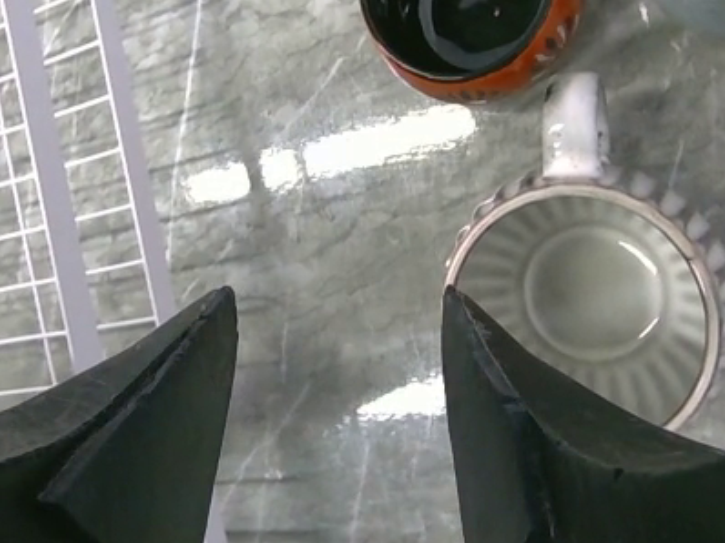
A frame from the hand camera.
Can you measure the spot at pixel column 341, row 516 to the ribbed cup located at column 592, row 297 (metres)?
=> 0.162 m.
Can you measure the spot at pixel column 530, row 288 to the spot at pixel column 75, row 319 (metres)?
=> 0.184 m.
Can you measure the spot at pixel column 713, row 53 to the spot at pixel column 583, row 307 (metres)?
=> 0.110 m.
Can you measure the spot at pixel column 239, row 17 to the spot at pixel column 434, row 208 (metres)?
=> 0.137 m.
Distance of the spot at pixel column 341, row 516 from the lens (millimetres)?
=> 357 mm.
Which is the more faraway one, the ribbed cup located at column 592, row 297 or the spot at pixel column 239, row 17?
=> The spot at pixel column 239, row 17.
